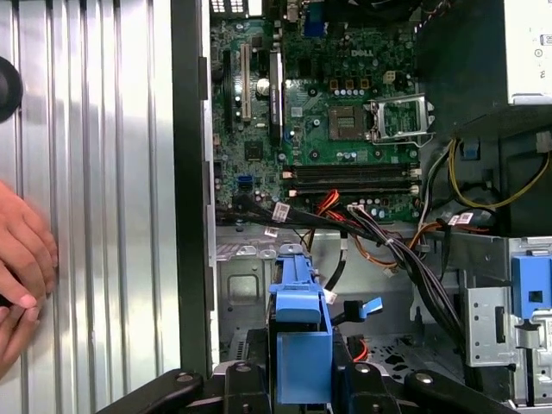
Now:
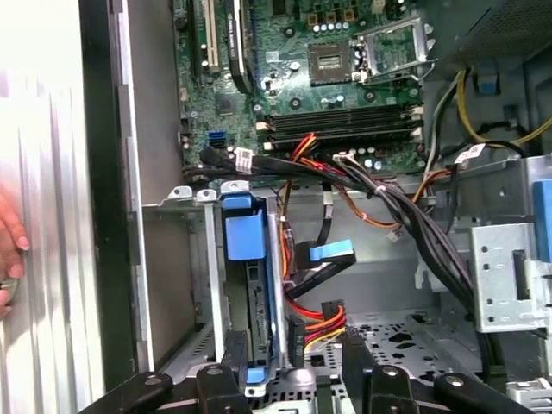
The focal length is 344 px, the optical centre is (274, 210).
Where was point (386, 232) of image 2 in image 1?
[383, 268]
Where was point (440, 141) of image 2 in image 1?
[432, 196]
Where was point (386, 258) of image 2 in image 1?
[381, 290]
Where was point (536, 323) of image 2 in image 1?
[509, 360]
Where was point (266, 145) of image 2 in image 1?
[290, 192]
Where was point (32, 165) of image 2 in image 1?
[62, 190]
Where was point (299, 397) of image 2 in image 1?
out of view
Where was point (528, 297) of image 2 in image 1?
[504, 341]
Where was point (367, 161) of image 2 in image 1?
[373, 210]
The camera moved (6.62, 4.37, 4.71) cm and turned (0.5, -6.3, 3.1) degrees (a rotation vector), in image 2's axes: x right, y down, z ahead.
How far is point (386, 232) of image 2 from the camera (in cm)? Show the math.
Same point in image 1: (383, 268)
Lens distortion: small
With the camera's turn undone = (383, 268) rotated by (-0.5, 6.3, -3.1) degrees = (430, 266)
Disparity in x = 430 - 386 = 44 px
Pixels from centre = 430 - 274 = 156 px
Depth = (focal length * move right - pixels from centre * move ahead) / disparity = (344 * 6.62 - 156 * 4.71) / 44 = (2277.28 - 734.76) / 44 = 1542.52 / 44 = 35.1 cm
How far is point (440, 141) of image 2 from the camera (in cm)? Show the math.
Same point in image 1: (432, 196)
Lens distortion: small
With the camera's turn undone = (432, 196) rotated by (-0.5, 6.3, -3.1) degrees = (479, 188)
Disparity in y = 188 - 141 = 47 px
Pixels from centre = 188 - 210 = -22 px
Depth = (focal length * move down - pixels from centre * move ahead) / disparity = (344 * 4.37 - (-22) * 4.71) / 47 = (1503.28 - (-103.62)) / 47 = 1606.9 / 47 = 34.2 cm
